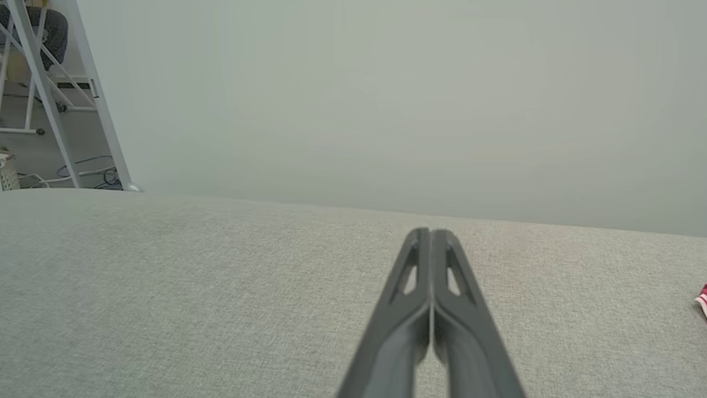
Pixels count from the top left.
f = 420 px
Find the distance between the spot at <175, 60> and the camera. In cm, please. I'd estimate 77.1 cm.
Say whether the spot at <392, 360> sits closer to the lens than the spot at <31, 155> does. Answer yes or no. yes
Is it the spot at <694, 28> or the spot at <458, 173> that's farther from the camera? It would be the spot at <458, 173>.
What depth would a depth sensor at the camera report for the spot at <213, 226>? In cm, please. 48.2 cm, roughly.
